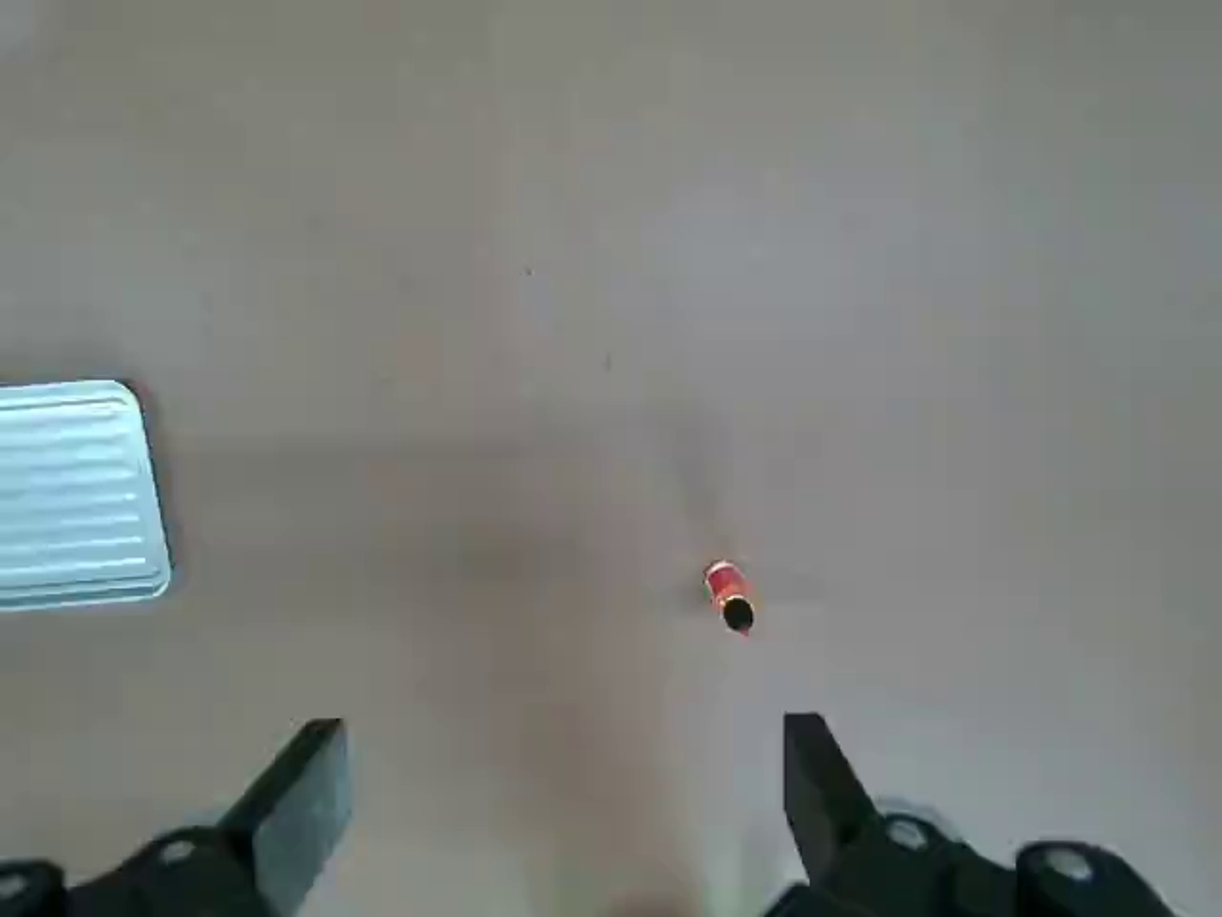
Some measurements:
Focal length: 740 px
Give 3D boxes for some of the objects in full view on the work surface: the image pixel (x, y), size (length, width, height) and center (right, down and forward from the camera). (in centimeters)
1. small red bottle: [726, 583], [3.0, 2.7, 10.0], [9.8, 11.1, 61.8] cm

